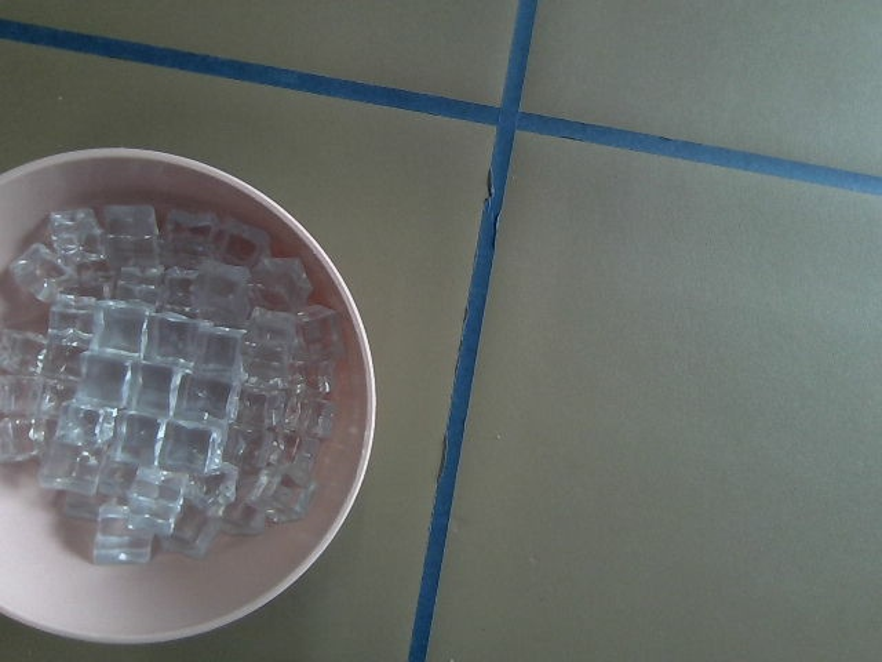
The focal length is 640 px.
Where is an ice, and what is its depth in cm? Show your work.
Pixel: (37, 269)
Endpoints: (26, 288), (58, 256)
Span in the image = √((58 - 26)² + (288 - 256)²) = 45 px
Physical span ≈ 2.2 cm
Distance from the camera = focal length · physical span / span in the image = 640 · 2.2 / 45 = 31.3 cm
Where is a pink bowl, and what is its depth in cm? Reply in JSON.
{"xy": [175, 596], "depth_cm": 29.1}
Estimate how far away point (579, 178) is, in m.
0.356
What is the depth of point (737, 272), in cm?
36.3
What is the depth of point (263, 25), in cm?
34.4
